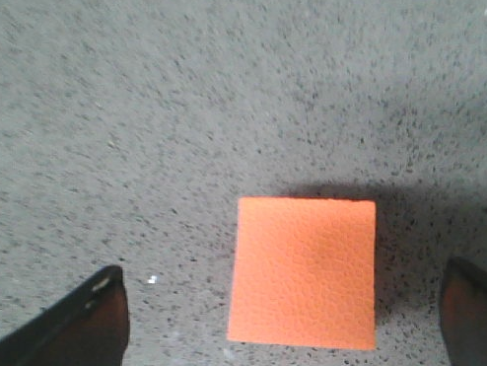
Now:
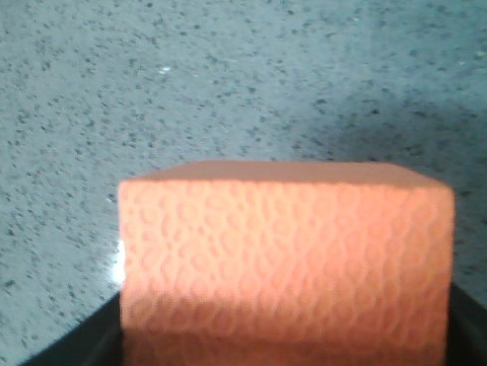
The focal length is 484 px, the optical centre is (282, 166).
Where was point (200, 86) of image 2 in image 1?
out of view
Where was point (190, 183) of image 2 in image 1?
moved
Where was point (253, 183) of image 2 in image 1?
moved
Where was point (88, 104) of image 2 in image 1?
out of view
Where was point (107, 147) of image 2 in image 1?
out of view
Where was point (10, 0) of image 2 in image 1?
out of view
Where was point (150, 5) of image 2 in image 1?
out of view
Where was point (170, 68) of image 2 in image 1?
out of view
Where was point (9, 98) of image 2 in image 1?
out of view
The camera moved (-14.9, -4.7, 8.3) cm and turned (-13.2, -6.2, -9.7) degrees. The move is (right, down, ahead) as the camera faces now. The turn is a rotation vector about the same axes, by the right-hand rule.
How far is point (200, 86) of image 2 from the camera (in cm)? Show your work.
In image 1: out of view, so can't triangulate
Estimated depth ≈ 22.7 cm
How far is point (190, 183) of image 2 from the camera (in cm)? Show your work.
In image 1: it moved, so can't triangulate
Estimated depth ≈ 8.8 cm
